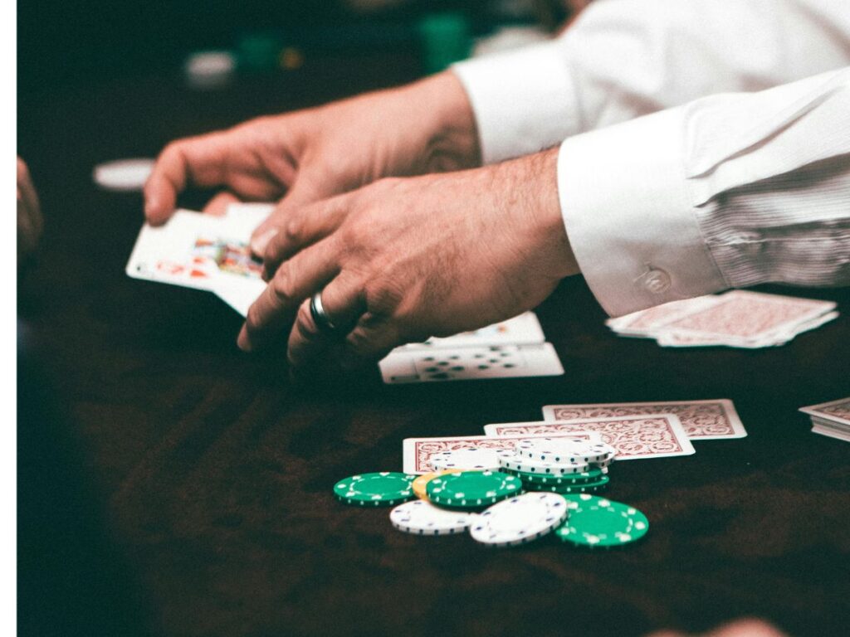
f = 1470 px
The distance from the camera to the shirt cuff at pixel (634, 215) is 62.5cm.
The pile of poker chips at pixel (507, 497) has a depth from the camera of 56.2cm.
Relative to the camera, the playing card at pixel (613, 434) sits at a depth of 62.1cm.
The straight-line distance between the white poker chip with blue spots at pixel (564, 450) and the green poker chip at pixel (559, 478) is 1.3cm.
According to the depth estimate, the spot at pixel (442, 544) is 53.2cm from the camera.
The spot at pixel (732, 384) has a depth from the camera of 67.4cm.
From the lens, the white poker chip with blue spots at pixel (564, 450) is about 57.9cm away.
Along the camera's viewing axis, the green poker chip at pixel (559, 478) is 57.1cm out.
